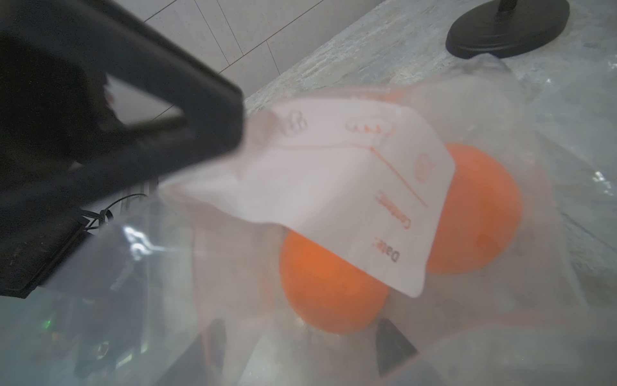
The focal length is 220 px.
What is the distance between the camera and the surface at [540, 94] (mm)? approx. 221 mm
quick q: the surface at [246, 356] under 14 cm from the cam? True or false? false
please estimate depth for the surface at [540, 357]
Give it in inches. approx. 4.9 in
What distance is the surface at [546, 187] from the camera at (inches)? approx. 6.6 in
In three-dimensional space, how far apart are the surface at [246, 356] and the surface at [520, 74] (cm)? approx. 39.5 cm
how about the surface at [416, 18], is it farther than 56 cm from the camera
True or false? false
